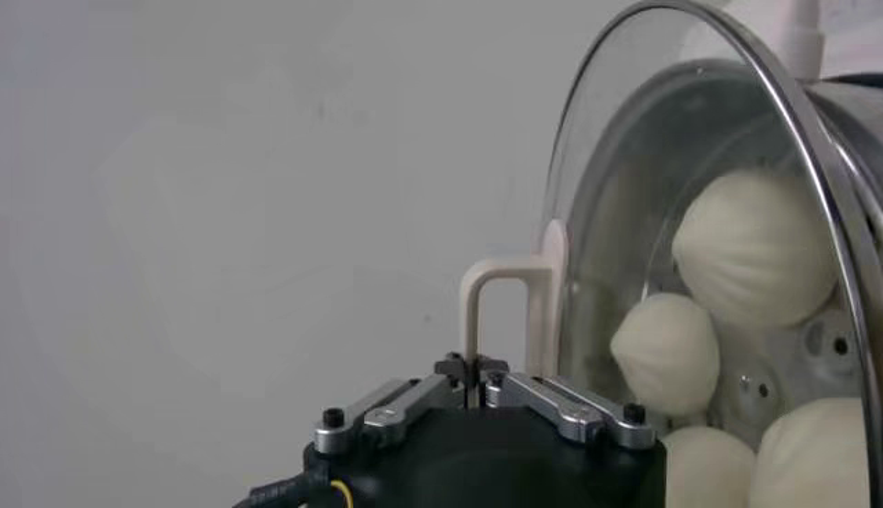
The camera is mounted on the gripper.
### Estimate, in the real 3D scene, the distance from the white handle at pixel (538, 268) to the steamed baozi at pixel (664, 344).
A. 6 cm B. 10 cm
B

### is the steamed baozi at pixel (664, 344) thinner than 3.5 cm across
A. Yes B. No
B

### Say the depth of the white handle at pixel (538, 268).
A. 23 cm B. 16 cm C. 8 cm D. 11 cm
A

